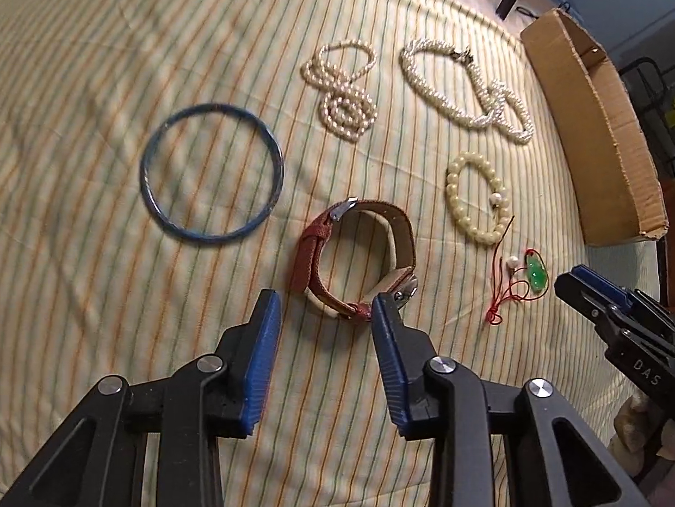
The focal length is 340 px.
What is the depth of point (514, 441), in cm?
5.7
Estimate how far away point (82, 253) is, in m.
0.13
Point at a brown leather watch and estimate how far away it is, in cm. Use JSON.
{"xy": [402, 281], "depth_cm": 15.9}
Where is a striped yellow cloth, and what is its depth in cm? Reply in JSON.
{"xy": [39, 234], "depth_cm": 11.8}
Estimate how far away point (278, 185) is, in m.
0.16
